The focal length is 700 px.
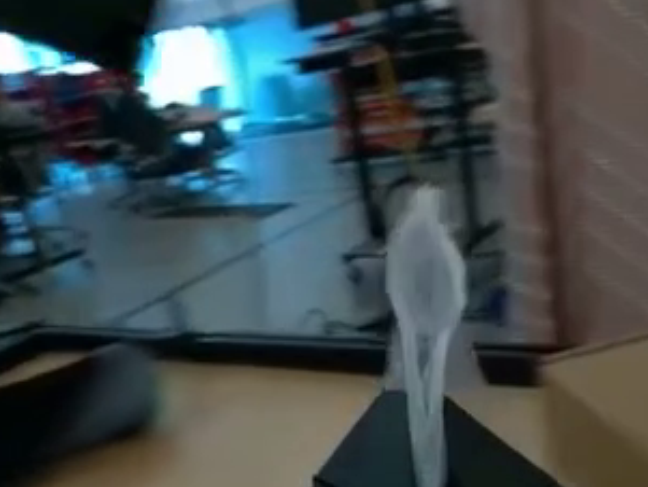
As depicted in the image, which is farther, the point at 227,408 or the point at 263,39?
the point at 263,39

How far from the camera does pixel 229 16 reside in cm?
526.3

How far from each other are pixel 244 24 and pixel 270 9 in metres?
0.218

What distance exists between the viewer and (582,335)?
3.207 feet

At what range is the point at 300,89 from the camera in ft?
17.123

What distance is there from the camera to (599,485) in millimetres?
262

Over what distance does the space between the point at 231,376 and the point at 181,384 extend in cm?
3.5

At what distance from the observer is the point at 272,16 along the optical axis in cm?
518.9

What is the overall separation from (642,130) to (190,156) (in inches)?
182.61

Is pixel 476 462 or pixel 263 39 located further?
pixel 263 39

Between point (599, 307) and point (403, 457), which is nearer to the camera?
point (403, 457)

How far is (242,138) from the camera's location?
17.205 ft

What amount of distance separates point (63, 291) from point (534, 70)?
3.419 m

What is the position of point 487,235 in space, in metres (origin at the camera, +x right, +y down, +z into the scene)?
(0.695, -0.028, 2.968)

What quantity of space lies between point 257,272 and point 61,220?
2032 mm

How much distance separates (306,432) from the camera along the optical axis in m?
0.385

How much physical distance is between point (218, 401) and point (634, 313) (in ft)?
2.287

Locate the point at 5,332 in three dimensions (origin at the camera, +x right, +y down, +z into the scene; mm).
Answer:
(-282, 80, 619)

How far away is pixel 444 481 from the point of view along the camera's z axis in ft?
0.256

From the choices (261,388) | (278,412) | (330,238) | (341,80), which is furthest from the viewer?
(330,238)

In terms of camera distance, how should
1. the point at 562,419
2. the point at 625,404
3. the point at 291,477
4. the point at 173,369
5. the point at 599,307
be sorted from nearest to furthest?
the point at 625,404, the point at 562,419, the point at 291,477, the point at 173,369, the point at 599,307

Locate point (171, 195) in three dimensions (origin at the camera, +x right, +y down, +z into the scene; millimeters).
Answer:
(-1116, -345, 5205)

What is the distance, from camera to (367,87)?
2.911 metres
